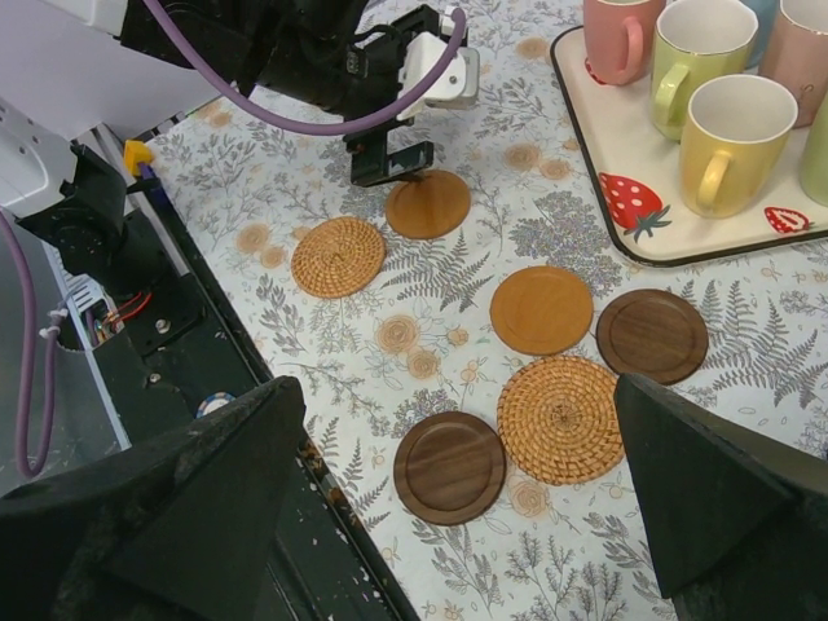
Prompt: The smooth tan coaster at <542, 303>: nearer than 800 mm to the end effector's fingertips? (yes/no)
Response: yes

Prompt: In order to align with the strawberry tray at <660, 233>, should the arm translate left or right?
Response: right

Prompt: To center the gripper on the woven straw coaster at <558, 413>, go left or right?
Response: right

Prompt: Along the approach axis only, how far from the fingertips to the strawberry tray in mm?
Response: about 309 mm

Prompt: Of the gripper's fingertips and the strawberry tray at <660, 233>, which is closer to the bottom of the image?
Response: the gripper's fingertips

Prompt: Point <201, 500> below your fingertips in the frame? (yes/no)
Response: yes

